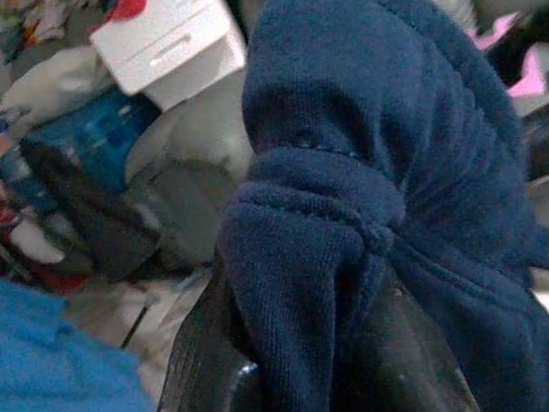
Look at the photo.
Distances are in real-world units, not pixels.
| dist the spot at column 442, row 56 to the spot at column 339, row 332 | 0.064 m |
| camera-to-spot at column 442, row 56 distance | 0.088 m |
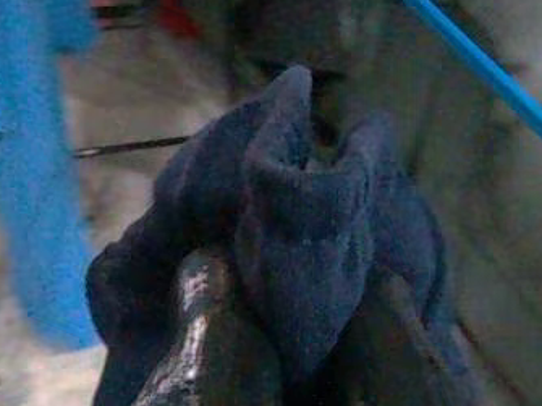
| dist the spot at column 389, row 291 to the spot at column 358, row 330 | 0.008 m |
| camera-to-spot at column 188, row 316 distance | 0.067 m |
